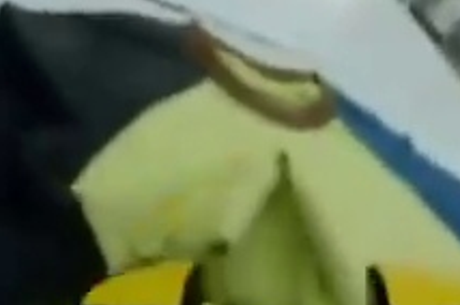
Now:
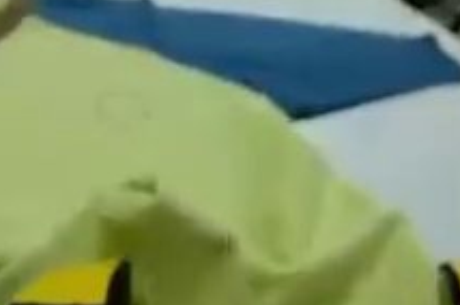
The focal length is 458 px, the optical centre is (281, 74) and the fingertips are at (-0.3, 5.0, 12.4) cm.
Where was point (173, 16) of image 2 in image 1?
[421, 162]
